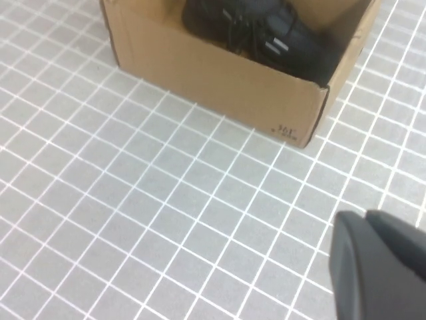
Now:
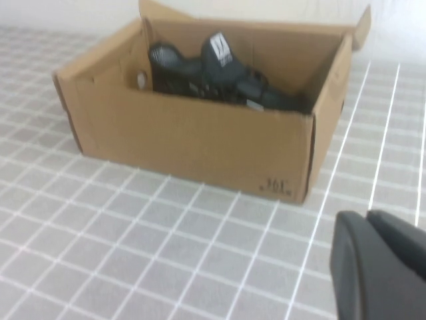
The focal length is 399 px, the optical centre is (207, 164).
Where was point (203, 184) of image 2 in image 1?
[224, 116]
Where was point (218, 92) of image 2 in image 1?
[249, 24]
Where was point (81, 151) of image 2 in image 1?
[118, 65]
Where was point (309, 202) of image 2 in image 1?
[310, 146]
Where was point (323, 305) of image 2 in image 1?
[302, 236]
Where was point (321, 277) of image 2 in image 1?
[306, 213]
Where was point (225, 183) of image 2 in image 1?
[243, 119]
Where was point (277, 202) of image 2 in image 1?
[284, 143]
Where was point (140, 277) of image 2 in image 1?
[169, 194]
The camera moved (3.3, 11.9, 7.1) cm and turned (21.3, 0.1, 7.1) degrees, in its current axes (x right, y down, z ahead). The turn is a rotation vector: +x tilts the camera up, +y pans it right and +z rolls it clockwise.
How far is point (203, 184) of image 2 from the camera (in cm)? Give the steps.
Match in image 1: (224, 116)
Lens distortion: small
Corrected for the turn = (224, 116) rotated by (-21.3, -0.1, -7.1) degrees = (227, 265)
Disparity in y = 265 - 184 = 81 px
Pixels from centre = 265 - 164 = 101 px
Depth = (focal length · move down - pixels from centre · move ahead) / disparity = (399 · 11.9 - 101 · 7.1) / 81 = (4748.1 - 717.1) / 81 = 4031 / 81 = 49.8 cm
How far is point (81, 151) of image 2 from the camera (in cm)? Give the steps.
Match in image 1: (118, 65)
Lens distortion: small
Corrected for the turn = (118, 65) rotated by (-21.3, -0.1, -7.1) degrees = (117, 227)
Disparity in y = 227 - 151 = 76 px
Pixels from centre = 227 - 164 = 63 px
Depth = (focal length · move down - pixels from centre · move ahead) / disparity = (399 · 11.9 - 63 · 7.1) / 76 = (4748.1 - 447.3) / 76 = 4300.8 / 76 = 56.6 cm
